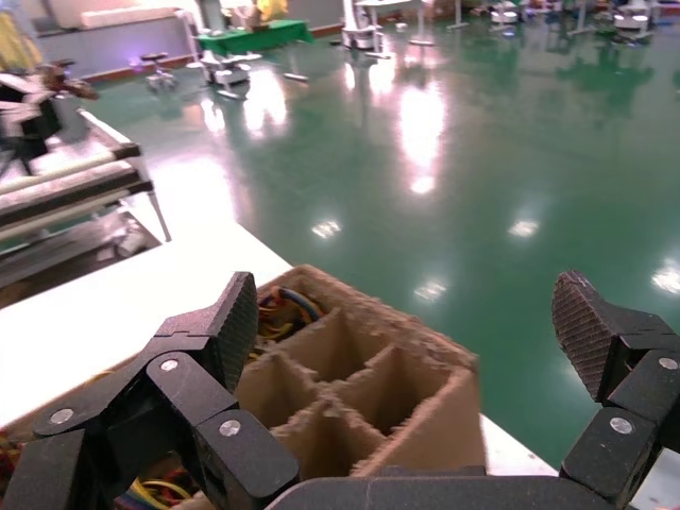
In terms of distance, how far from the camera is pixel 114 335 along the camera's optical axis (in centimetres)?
90.1

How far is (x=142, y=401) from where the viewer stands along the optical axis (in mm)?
99

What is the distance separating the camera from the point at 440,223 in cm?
245.9

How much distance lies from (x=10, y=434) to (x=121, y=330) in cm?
52.0

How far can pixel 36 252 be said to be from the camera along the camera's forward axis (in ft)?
5.804

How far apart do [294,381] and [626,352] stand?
15.64 inches

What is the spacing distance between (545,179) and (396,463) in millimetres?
2732

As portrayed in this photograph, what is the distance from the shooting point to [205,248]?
111.9 cm

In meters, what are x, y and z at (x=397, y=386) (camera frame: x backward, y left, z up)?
(-0.471, -0.060, -0.135)

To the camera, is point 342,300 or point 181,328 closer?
point 181,328

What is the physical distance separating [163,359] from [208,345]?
0.012 meters

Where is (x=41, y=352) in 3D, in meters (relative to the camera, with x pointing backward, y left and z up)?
(-0.888, 0.549, -0.180)

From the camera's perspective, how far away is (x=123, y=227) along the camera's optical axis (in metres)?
1.851

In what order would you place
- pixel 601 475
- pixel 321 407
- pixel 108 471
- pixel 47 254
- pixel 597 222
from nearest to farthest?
pixel 601 475 < pixel 108 471 < pixel 321 407 < pixel 47 254 < pixel 597 222

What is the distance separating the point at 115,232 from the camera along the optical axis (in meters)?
1.836

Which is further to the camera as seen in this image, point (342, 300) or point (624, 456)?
point (342, 300)

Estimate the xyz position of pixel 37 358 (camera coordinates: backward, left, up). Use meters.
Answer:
(-0.875, 0.548, -0.189)

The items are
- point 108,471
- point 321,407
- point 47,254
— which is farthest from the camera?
point 47,254

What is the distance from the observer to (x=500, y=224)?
2.383 metres

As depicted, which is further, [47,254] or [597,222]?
[597,222]

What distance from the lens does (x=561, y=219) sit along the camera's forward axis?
2.367 metres

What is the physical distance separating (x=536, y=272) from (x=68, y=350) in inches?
71.51

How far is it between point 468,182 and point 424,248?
2.407ft
